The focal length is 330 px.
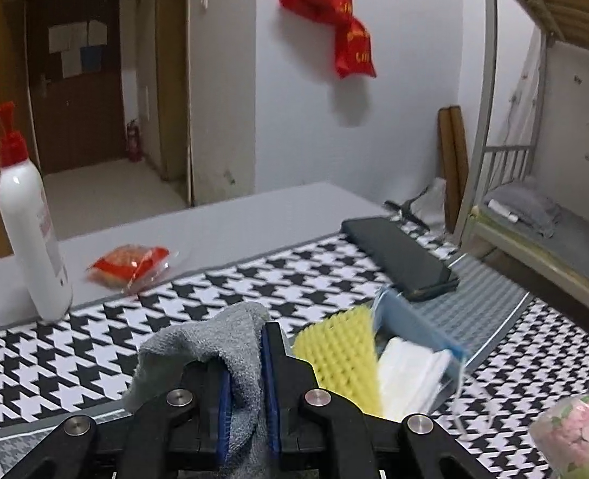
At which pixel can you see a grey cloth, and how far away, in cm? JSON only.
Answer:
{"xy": [201, 347], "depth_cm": 9.2}

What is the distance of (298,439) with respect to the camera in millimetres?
66

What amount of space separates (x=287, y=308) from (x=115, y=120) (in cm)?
369.0

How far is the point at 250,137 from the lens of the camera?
1.354 m

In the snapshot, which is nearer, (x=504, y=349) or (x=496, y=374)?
(x=496, y=374)

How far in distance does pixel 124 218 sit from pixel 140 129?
164.1cm

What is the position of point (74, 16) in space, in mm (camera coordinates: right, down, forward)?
(-2161, -2374, 2315)

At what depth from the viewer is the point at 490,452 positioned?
17.4 centimetres

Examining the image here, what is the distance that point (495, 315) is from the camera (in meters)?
0.311

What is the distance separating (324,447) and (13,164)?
28.7 centimetres

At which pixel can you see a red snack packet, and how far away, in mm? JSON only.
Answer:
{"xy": [130, 264], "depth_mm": 304}

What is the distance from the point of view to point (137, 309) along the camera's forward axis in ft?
0.925

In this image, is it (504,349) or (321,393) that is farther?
(504,349)

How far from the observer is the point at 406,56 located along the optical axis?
159.7cm

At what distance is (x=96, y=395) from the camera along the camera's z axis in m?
0.193

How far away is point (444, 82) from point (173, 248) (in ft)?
7.104

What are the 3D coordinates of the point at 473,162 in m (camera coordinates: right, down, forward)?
(0.744, -0.314, 1.209)

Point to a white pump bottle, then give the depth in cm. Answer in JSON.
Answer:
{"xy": [32, 226], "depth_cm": 20.9}

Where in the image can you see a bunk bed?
(576, 246)

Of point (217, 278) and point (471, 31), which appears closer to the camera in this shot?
point (217, 278)

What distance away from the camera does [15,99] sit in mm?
1878

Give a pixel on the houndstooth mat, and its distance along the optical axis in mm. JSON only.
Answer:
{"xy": [81, 357], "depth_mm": 221}
